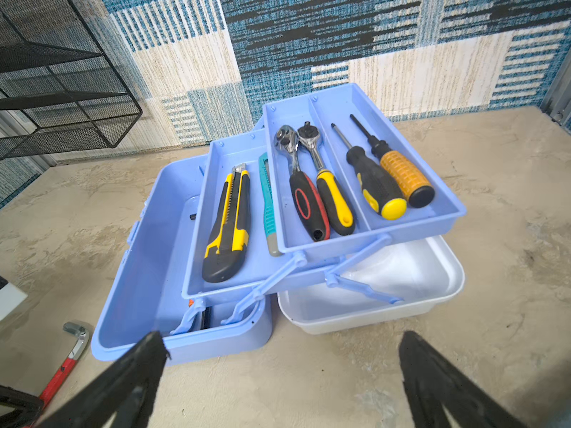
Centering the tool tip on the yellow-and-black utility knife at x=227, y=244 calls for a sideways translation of 5 centimetres left.
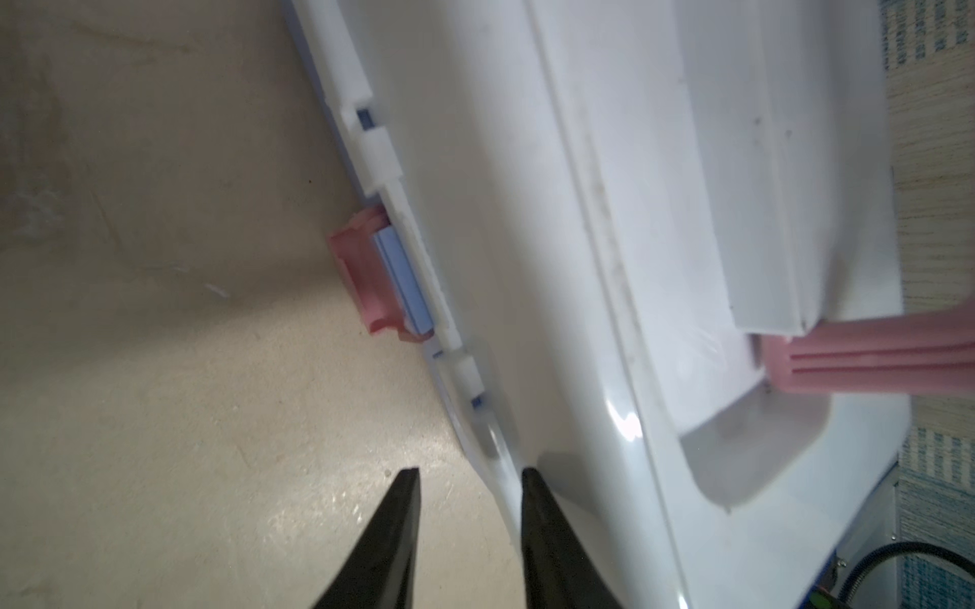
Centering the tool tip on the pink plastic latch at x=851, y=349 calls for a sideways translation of 8 centimetres right.
